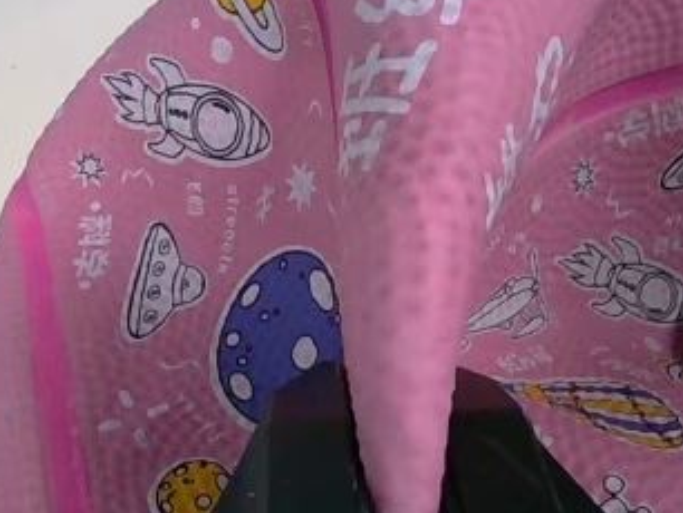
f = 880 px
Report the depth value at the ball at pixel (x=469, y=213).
7.1 cm

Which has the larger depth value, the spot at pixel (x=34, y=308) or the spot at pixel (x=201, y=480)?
The spot at pixel (x=34, y=308)

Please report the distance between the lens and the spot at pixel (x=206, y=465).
11.2 cm

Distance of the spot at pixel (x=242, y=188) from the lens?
13.1 cm

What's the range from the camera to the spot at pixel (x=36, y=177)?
14.6 cm

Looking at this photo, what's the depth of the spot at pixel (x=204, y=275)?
12.9 cm

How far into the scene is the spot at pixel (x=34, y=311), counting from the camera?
13.2 cm

